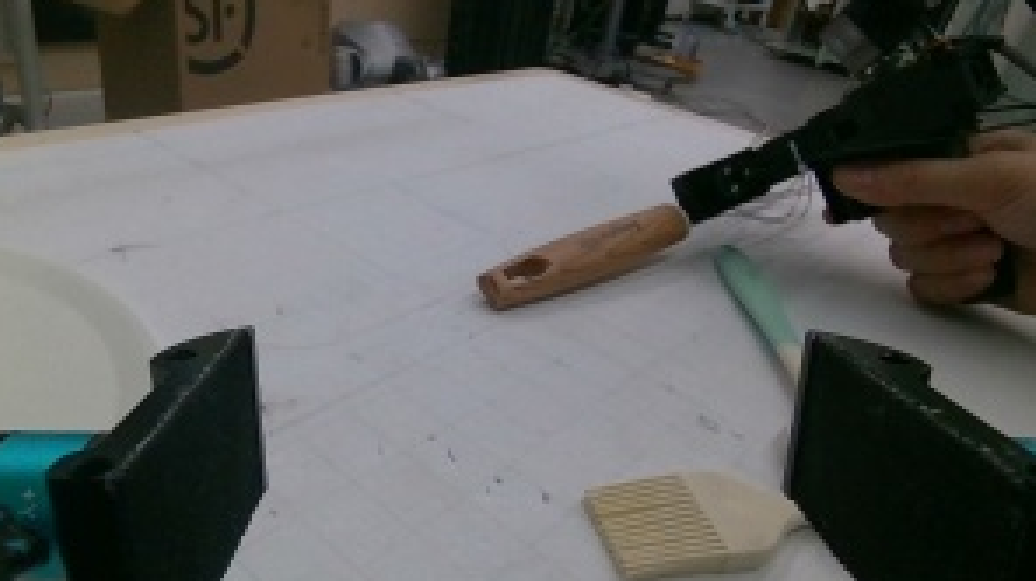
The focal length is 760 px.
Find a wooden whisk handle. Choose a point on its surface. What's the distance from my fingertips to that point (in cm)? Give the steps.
Where the fingertips would meet: pixel (520, 391), depth: about 11.4 cm
Wooden whisk handle: pixel (589, 253), depth: about 32.5 cm
Forward = object depth - fingertip depth = 32.5 - 11.4 = 21.1 cm
Right of the fingertips: about 4.8 cm
Down from the fingertips: about -4.5 cm
Distance = sqrt(forward^2 + right^2 + down^2) = sqrt(21.1^2 + 4.8^2 + (-4.5)^2) = 22.1 cm
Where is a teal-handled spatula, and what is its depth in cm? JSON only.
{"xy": [764, 306], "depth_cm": 32.6}
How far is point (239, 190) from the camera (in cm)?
36.8
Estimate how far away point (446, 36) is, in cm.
330.4
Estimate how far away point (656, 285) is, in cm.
34.4
